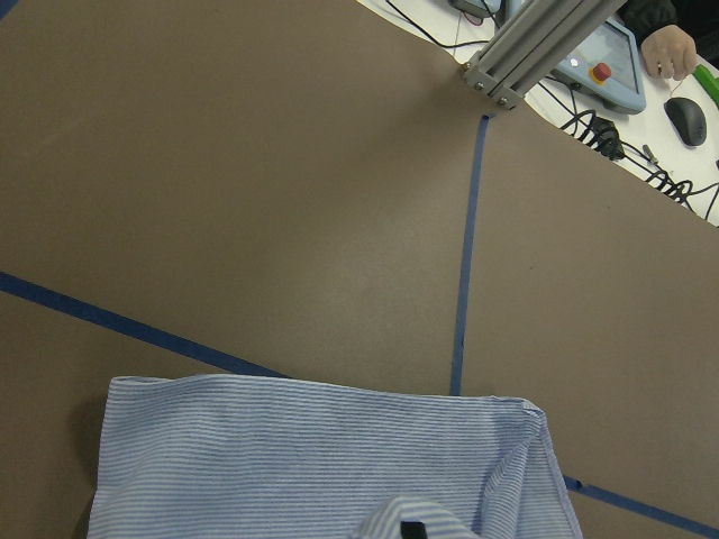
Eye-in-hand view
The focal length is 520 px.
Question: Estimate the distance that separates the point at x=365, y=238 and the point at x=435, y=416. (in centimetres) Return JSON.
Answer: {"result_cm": 15}

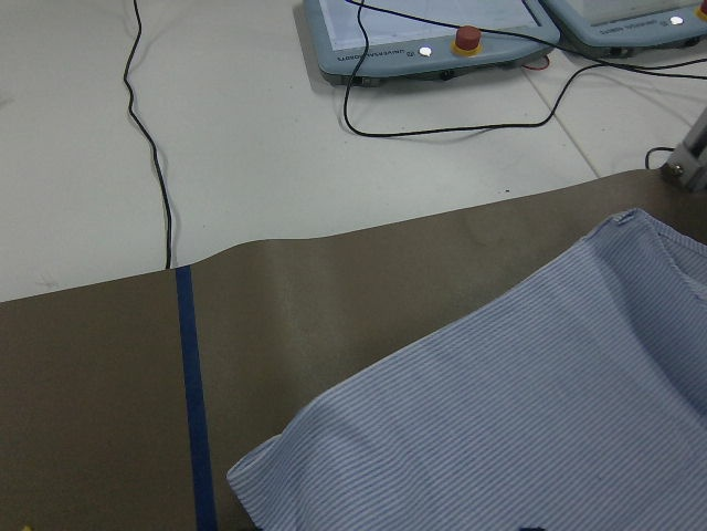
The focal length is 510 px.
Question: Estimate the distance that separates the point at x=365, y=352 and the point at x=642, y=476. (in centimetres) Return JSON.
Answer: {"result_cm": 16}

